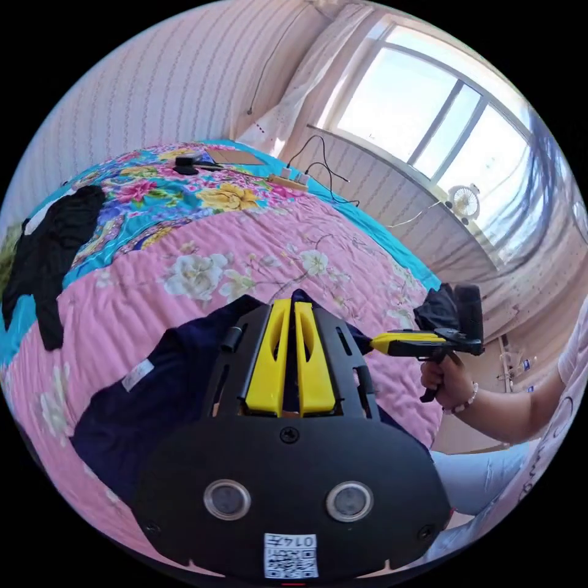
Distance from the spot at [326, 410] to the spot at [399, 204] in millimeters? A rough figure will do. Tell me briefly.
Somewhere around 1626 mm.

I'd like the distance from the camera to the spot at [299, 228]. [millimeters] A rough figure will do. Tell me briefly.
I'd estimate 539 mm.

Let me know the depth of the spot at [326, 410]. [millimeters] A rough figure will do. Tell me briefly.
About 60 mm from the camera.

